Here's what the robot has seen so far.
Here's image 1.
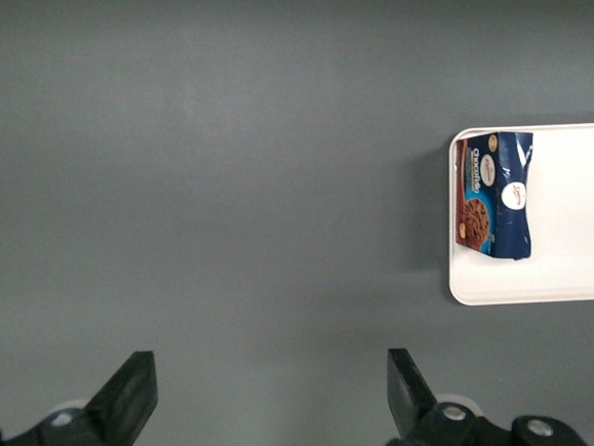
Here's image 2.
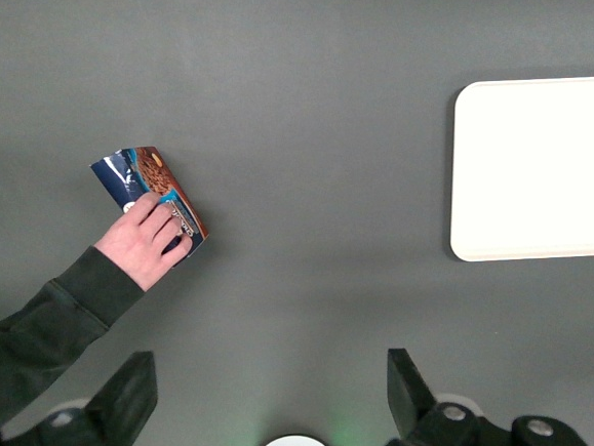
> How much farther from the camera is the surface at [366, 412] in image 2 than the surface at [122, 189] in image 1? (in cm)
10.9 centimeters
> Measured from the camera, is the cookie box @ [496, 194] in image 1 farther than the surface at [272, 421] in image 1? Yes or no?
no
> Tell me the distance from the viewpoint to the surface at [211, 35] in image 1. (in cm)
51.4 centimeters
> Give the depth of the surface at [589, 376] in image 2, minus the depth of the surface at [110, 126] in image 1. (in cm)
9.6 centimeters
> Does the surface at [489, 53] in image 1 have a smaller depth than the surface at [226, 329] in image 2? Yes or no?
yes
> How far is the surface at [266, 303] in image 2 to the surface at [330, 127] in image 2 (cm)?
27.3 centimeters
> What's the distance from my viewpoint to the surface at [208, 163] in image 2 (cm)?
52.2 centimeters
